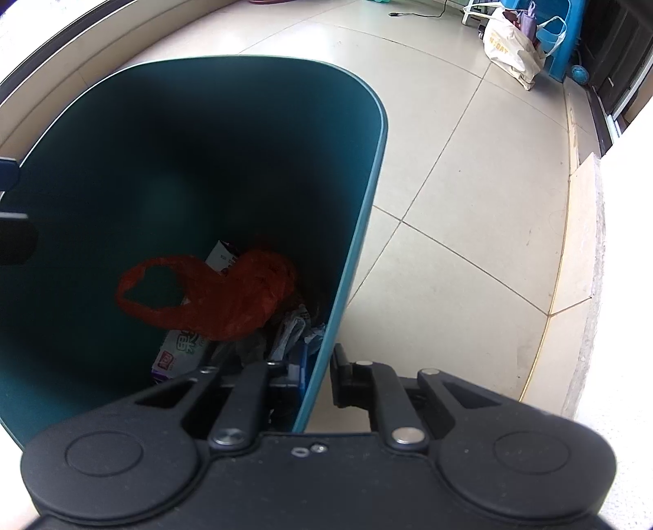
Q: For this image, is the camera closer to the surface at <474, 306> or not, when compared with the surface at <238, 413>?
A: No.
Q: Check whether the distance from the camera to the surface at <175, 143> is below 10 centimetres.
A: No.
Q: 36 centimetres — is the surface at <301, 185> closer than that to the camera?
A: Yes.
Q: Please report the distance between the lens and the surface at <491, 185>. Use centimeters.
A: 45.7 centimetres.
Q: how far away is the surface at <513, 380> from the camera in this shot
Use centimeters.
A: 34.5 centimetres.
Q: If I'm looking through this camera, how far away is the surface at <542, 169>? Use centimeters.
A: 48.2 centimetres.
